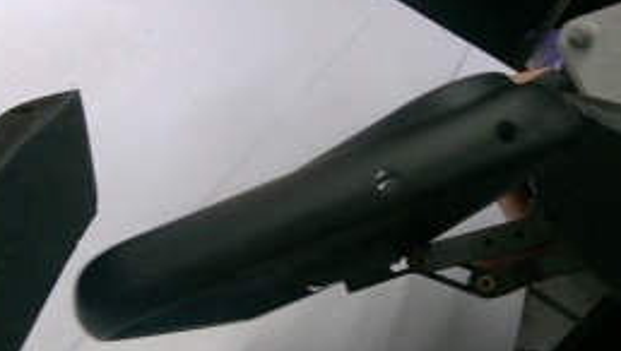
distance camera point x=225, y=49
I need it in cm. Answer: 39
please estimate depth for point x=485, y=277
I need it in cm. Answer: 18
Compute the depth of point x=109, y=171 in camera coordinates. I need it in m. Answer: 0.29
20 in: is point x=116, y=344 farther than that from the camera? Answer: No.
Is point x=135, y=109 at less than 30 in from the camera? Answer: Yes.
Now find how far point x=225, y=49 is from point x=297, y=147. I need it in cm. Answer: 10
